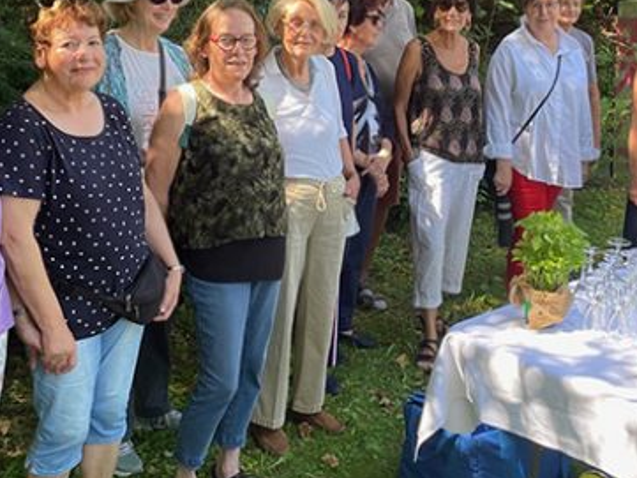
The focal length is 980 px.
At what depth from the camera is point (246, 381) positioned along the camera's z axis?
3320 mm

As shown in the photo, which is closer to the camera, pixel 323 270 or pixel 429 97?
pixel 323 270

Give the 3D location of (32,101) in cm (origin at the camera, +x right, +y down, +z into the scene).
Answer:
(-73, -35, 258)

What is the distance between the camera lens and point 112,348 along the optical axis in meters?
2.82

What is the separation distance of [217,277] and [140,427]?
50.2 inches

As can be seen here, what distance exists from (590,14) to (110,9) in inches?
327

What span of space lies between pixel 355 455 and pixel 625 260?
1359mm

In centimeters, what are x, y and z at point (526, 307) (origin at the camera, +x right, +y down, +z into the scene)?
(66, 22, 303)

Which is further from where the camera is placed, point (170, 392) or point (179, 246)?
point (170, 392)

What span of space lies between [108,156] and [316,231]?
1133 millimetres

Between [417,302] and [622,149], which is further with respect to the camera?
[622,149]

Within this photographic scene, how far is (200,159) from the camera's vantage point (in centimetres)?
299

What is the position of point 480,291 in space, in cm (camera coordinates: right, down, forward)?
(100, 33, 595)

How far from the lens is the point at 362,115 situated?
4.35m

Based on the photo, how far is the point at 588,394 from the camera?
2617 millimetres

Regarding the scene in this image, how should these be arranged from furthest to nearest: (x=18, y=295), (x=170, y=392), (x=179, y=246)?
(x=170, y=392) > (x=179, y=246) > (x=18, y=295)

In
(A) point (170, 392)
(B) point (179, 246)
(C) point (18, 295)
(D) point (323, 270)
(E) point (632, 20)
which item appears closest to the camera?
(C) point (18, 295)

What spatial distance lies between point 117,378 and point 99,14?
1018mm

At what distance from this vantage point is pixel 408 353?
16.2 ft

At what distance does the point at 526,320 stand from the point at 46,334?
4.67 feet

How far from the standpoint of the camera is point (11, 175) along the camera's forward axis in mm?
2484

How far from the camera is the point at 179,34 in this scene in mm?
5017

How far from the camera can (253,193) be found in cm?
304
